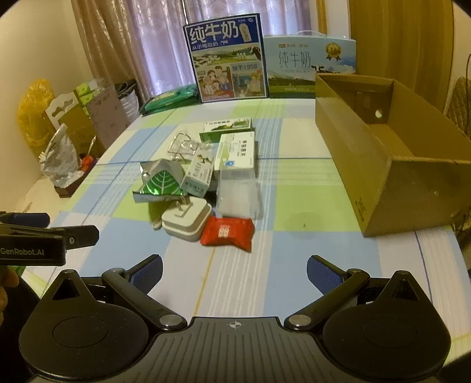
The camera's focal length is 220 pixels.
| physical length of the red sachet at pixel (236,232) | 6.7 cm. |
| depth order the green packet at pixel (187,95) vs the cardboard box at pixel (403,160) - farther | The green packet. |
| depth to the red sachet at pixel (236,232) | 28.6 cm. |
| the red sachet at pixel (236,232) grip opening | 3.7 cm. |
